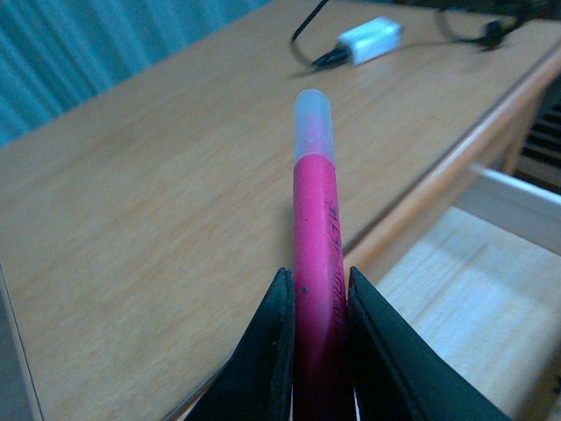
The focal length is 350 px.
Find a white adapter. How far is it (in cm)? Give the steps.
Position in the image: (377, 37)
Edge pixels: (347, 50), (401, 26)
Size in pixels = √((401 - 347)² + (50 - 26)²) = 59 px
Physical size ≈ 5.2 cm
Depth = focal length · physical size / size in pixels = 350 · 5.2 / 59 = 30.8 cm
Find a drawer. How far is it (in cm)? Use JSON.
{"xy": [476, 285], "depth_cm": 36.1}
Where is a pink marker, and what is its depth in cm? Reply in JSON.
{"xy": [322, 385], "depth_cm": 7.8}
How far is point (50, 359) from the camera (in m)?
0.184
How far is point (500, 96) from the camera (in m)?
0.248
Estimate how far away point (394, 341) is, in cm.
7.0
